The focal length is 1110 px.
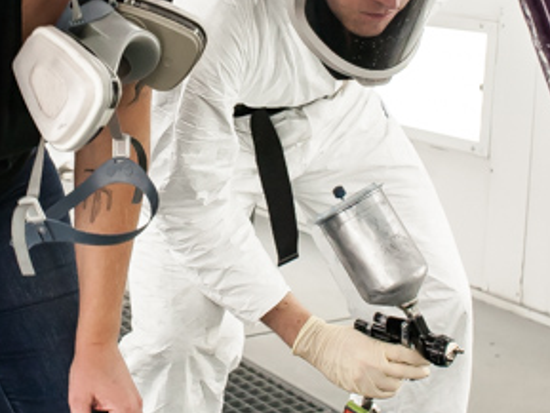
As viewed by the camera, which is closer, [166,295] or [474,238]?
[166,295]

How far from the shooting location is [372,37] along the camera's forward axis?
7.11ft

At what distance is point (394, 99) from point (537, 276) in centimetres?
98

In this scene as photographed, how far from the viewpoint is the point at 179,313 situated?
7.51 feet

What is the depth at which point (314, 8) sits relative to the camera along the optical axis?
2103 millimetres

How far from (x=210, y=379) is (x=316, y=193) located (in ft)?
1.59

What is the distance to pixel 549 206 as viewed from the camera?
4110 mm

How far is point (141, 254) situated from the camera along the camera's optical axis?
7.81ft

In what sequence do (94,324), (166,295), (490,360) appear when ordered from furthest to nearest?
(490,360)
(166,295)
(94,324)

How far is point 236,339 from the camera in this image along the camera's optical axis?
2422 millimetres

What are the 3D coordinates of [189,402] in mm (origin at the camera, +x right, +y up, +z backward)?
(-179, -404, -2344)

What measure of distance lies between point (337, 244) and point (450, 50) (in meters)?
2.57

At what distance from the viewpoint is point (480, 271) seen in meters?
4.46

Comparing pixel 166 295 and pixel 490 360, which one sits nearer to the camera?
pixel 166 295

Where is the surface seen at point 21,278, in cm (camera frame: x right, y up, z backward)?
(-38, -11, -165)

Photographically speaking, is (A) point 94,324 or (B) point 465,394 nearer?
(A) point 94,324

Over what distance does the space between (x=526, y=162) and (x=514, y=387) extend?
0.90 m

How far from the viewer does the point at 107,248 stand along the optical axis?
1.67 metres

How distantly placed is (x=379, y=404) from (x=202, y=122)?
0.82m

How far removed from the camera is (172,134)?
206 centimetres

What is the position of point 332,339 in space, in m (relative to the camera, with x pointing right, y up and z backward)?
(0.10, -0.24, -2.09)

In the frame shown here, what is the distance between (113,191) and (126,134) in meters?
0.12

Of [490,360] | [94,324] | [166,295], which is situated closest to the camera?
[94,324]
